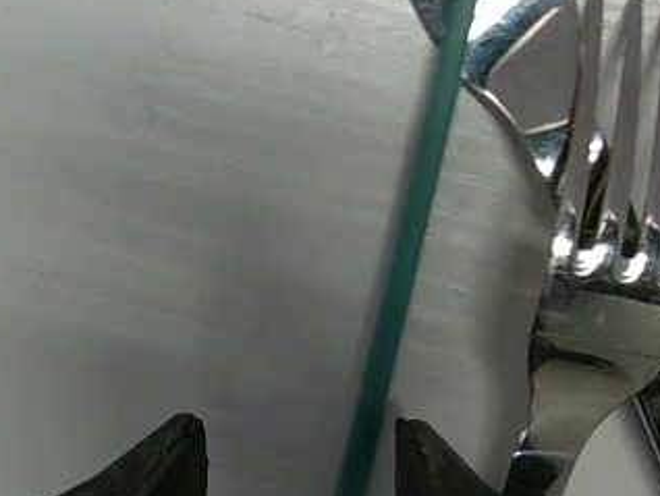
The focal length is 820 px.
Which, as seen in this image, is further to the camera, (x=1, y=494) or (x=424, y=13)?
(x=1, y=494)

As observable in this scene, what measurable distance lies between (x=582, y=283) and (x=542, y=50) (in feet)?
0.126

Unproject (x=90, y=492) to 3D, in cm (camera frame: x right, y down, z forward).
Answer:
(-3.1, 3.1, 10.1)

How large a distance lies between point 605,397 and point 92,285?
0.092 metres

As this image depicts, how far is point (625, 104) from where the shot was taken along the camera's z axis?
137 mm

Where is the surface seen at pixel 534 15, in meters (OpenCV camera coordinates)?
(0.033, -0.037, 0.136)

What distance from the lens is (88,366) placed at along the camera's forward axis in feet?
0.493

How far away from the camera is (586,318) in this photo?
0.131m

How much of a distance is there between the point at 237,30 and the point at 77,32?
26mm

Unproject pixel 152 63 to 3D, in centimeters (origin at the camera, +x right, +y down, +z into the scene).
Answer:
(-2.9, -3.0, 13.8)

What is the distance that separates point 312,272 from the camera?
0.146 meters

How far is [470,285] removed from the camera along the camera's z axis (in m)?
0.147

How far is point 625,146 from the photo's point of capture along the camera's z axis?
0.136m

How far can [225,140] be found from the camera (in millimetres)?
141

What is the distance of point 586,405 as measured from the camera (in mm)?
138

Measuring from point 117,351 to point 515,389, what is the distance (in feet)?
0.245

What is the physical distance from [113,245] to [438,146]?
0.059 meters

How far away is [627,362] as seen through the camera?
5.21 inches

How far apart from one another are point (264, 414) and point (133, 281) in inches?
1.37
